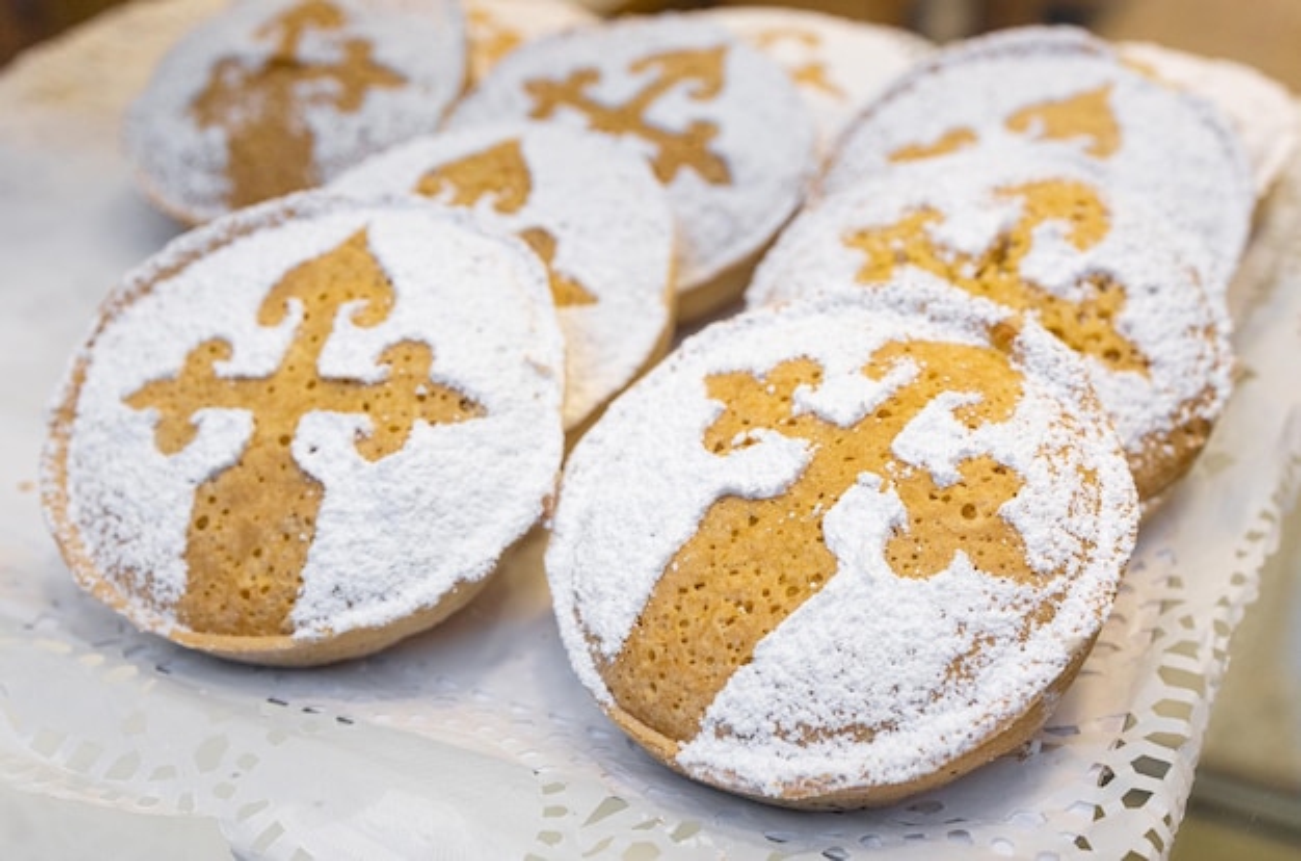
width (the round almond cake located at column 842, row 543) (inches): 3.4
